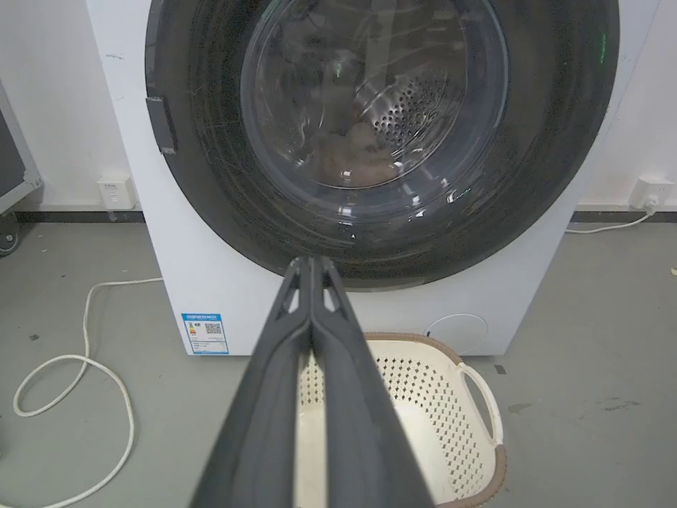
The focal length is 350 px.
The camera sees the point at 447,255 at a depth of 46.5 cm.
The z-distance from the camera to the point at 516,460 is 55.6 cm.
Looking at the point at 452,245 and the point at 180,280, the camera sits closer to the point at 452,245.
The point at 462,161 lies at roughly 45.2 cm from the camera.
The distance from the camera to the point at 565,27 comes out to 32.9 cm.
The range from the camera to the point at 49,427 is 54.5 cm.
